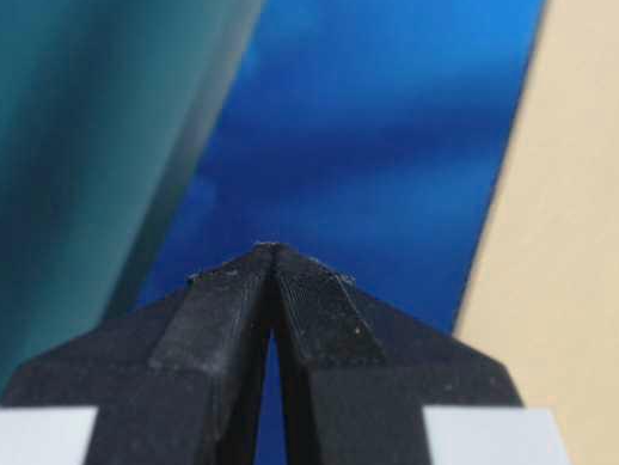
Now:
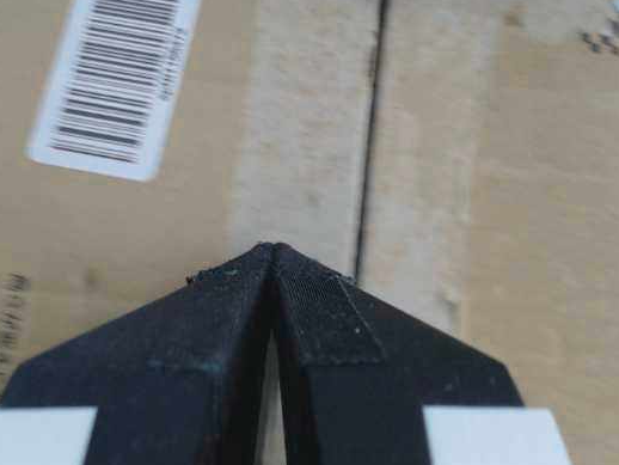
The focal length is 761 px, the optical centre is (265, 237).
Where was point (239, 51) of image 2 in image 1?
out of view
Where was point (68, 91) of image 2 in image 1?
out of view
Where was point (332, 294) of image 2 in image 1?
on the gripper
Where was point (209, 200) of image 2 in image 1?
out of view
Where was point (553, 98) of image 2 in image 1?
out of view
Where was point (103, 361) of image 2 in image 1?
on the gripper
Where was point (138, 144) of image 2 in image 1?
out of view
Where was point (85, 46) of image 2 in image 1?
out of view
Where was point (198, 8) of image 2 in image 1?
out of view
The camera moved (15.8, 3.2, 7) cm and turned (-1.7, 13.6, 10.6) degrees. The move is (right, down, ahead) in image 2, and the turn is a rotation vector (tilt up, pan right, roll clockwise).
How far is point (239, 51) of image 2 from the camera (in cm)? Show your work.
Match in image 1: out of view, so can't triangulate
Depth by eye ~ 18.9 cm
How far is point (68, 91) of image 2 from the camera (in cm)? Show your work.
Match in image 1: out of view, so can't triangulate
Depth by eye ~ 18.4 cm
